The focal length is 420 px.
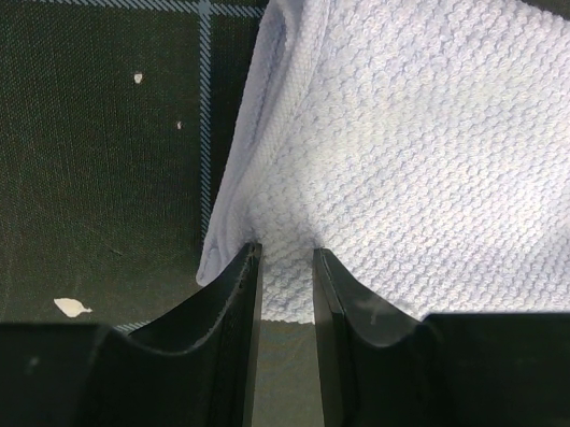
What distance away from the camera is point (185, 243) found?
0.150 metres

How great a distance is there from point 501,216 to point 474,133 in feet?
0.133

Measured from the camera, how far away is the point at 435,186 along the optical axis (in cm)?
15.9

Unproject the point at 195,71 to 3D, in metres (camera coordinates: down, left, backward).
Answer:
(-0.043, 0.027, -0.127)

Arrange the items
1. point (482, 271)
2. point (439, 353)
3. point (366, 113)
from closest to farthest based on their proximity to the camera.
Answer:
point (439, 353) < point (366, 113) < point (482, 271)

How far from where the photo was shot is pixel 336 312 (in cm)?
8.7

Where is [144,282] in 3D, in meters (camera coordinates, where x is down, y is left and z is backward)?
(0.024, 0.050, -0.151)

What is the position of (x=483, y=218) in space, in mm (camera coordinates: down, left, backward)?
(2, -82, -171)

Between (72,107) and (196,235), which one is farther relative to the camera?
(196,235)

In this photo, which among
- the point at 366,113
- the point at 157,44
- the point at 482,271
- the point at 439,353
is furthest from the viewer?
the point at 482,271

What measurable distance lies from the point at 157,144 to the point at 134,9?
39 mm

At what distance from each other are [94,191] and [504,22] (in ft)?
0.488

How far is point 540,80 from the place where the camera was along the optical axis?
15.5 cm

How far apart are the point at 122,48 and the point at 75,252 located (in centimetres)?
6.6

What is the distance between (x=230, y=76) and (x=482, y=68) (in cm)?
8.9

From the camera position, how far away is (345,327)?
77mm

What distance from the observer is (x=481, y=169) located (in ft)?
0.533

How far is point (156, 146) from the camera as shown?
0.133m

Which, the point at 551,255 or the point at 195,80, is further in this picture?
the point at 551,255

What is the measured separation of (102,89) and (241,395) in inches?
3.61

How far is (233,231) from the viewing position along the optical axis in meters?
0.144

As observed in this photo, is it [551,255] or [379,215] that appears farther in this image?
[551,255]

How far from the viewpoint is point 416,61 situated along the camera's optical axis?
13.9cm
